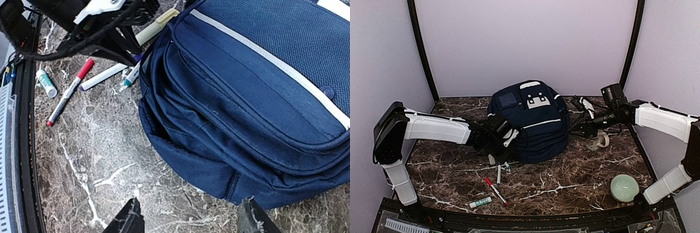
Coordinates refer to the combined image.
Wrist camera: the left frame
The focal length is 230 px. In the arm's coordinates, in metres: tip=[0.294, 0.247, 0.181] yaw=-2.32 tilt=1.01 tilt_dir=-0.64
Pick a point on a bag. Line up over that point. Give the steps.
Bag: at (284, 70)
Where the gripper would land: (217, 219)
Gap right in the image: about 0.077 m
Gap up in the image: about 0.124 m
Image right, in the arm's axes = (cos(yaw), sin(yaw)) = (cos(-2.32), sin(-2.32)) = (-0.681, -0.732)
Image up, in the arm's axes = (-sin(yaw), cos(yaw)) = (0.732, -0.681)
Move = gap right * image right + gap up * image up = 0.077 * (-0.681, -0.732) + 0.124 * (0.732, -0.681) = (0.038, -0.141) m
Goal = tip + move = (0.294, 0.247) + (0.038, -0.141) = (0.332, 0.106) m
Distance to move = sqrt(0.038^2 + (-0.141)^2) = 0.146 m
Lined up already (within 0.02 m)? 0.146 >= 0.02, so no
